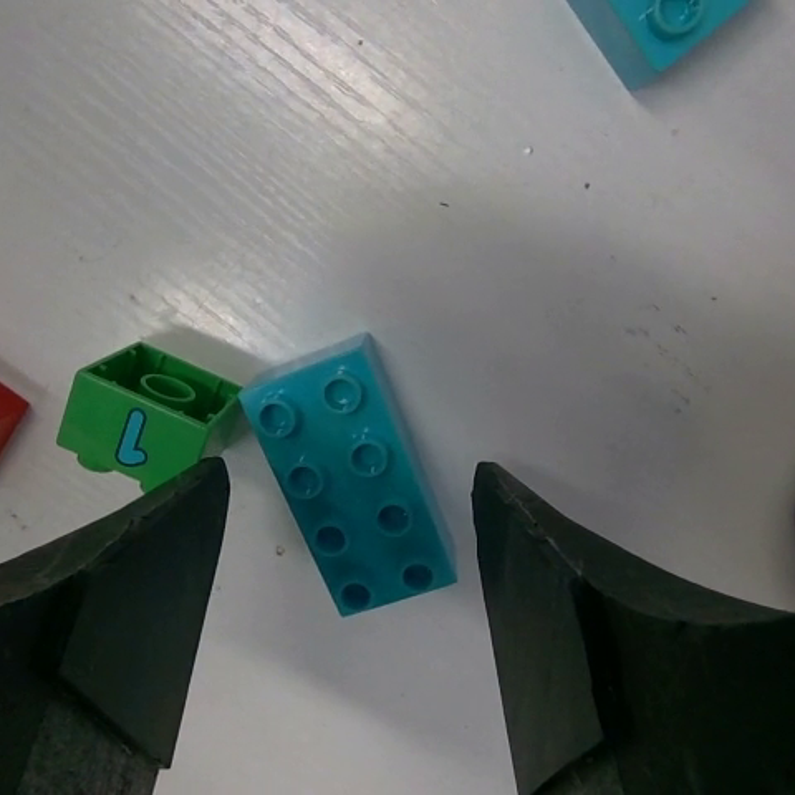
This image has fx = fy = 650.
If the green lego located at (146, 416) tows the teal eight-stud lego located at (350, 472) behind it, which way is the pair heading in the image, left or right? Left
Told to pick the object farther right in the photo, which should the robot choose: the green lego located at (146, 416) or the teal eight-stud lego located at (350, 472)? The teal eight-stud lego
